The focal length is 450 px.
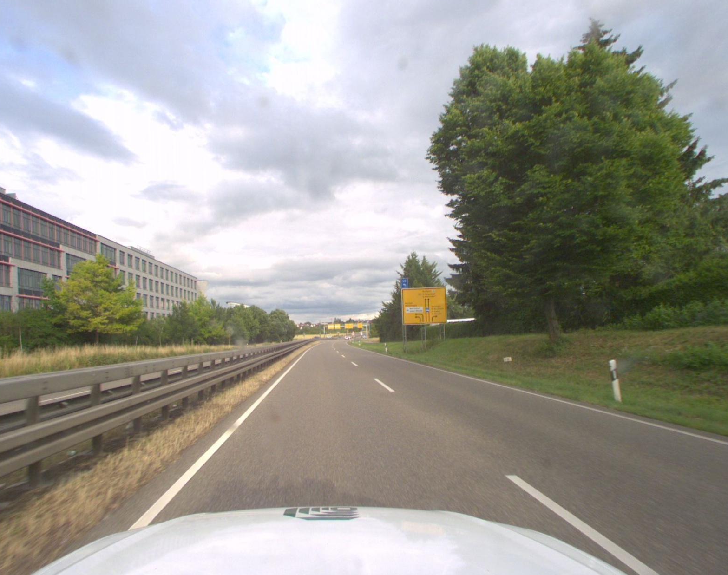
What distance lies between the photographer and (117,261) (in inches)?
2943

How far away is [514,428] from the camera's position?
24.9 feet

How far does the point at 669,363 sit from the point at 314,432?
40.3ft

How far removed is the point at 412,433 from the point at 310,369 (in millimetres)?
15284

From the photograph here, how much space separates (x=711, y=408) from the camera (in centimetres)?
952

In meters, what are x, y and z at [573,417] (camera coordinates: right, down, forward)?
(3.80, 2.39, 8.57)

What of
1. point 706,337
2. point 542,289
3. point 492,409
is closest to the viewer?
point 492,409

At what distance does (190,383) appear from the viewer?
834 centimetres

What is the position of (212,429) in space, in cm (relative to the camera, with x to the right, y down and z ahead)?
(-258, 237, 717)

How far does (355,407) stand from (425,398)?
86.4 inches

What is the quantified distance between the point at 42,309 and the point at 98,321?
638 centimetres

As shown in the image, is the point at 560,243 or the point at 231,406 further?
the point at 560,243

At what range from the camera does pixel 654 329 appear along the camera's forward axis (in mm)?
18191

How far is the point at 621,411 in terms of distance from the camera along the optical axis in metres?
9.29

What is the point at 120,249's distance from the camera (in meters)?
75.9

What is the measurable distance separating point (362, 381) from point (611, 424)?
8.86 meters

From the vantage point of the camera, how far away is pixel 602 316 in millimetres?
28178

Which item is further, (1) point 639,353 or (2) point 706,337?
(1) point 639,353

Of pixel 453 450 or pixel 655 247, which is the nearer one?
pixel 453 450

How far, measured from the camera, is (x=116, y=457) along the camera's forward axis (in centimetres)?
511

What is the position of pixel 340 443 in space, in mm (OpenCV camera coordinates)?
(-361, 2255, 6374)

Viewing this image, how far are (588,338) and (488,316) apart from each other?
26.0 m

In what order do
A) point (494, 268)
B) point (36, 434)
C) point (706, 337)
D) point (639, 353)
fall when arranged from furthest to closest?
point (494, 268)
point (639, 353)
point (706, 337)
point (36, 434)
